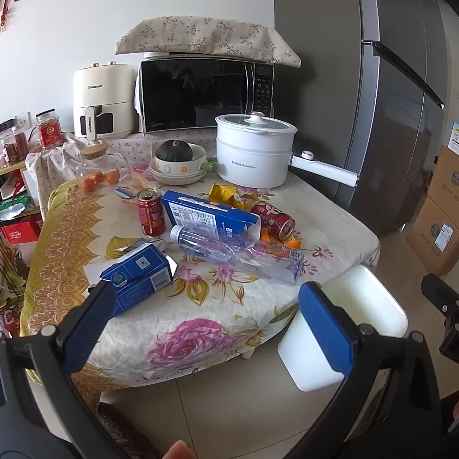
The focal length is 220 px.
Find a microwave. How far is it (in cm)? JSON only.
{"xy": [183, 91], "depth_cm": 59.2}
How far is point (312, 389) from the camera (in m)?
0.369
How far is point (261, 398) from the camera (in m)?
0.402
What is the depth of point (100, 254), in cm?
38.2
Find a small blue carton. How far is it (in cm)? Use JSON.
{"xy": [142, 271], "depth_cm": 28.6}
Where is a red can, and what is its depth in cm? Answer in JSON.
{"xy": [150, 208], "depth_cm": 39.3}
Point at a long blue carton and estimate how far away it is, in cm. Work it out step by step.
Location: (183, 209)
Opposite edges: (164, 206), (260, 229)
Size in the image = √((260 − 164)² + (229 − 206)²) = 99 px
True size ≈ 18.0 cm
Distance = focal length × true size / size in the image = 220 × 18.0 / 99 = 40.0 cm
